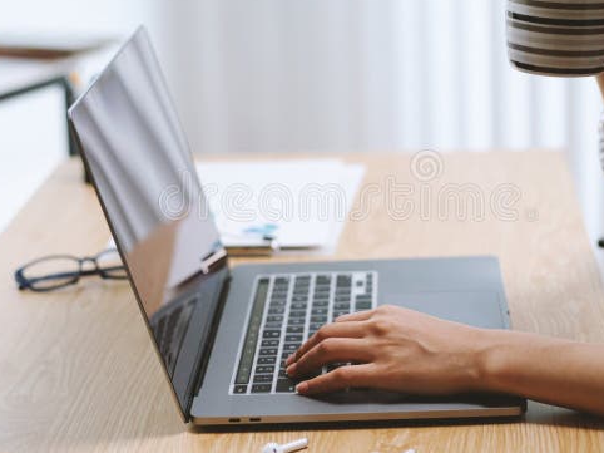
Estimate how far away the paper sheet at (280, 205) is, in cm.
142.6
